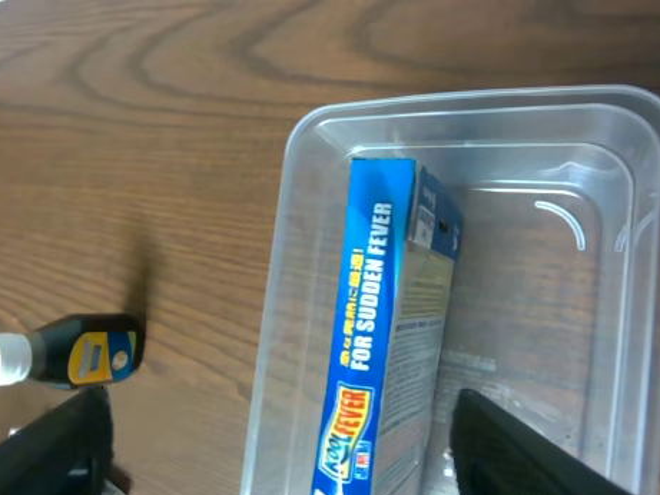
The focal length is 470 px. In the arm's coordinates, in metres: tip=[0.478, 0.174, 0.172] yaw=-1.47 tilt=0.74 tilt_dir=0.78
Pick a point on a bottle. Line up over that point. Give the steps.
Bottle: pixel (82, 351)
Going straight down, the gripper lands at: (425, 367)
Offset right in the image ≈ -0.221 m
Offset up in the image ≈ -0.003 m
Image right, in the arm's axes = (cos(yaw), sin(yaw)) = (cos(-1.47), sin(-1.47)) = (0.101, -0.995)
Image up, in the arm's axes = (-sin(yaw), cos(yaw)) = (0.995, 0.101)
Move = offset right · image right + offset up · image up = -0.221 · (0.101, -0.995) + (-0.003) · (0.995, 0.101) = (-0.025, 0.220) m
Goal = tip + move = (0.478, 0.174) + (-0.025, 0.220) = (0.453, 0.394) m
Length of the move = √((-0.025)² + 0.220²) = 0.221 m
Lined up before moving (within 0.02 m)? 0.221 ≥ 0.02, so no
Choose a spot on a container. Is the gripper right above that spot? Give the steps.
Container: pixel (553, 159)
Going straight down, the gripper lands at: (425, 367)
Offset right in the image ≈ 0.054 m
Offset up in the image ≈ 0.087 m
Image right, in the arm's axes = (cos(yaw), sin(yaw)) = (cos(-1.47), sin(-1.47)) = (0.101, -0.995)
Image up, in the arm's axes = (-sin(yaw), cos(yaw)) = (0.995, 0.101)
Move = offset right · image right + offset up · image up = 0.054 · (0.101, -0.995) + 0.087 · (0.995, 0.101) = (0.092, -0.045) m
Goal = tip + move = (0.478, 0.174) + (0.092, -0.045) = (0.570, 0.129) m
Length of the move = √(0.092² + (-0.045)²) = 0.102 m
Lined up (within 0.02 m)? 0.102 ≥ 0.02, so no
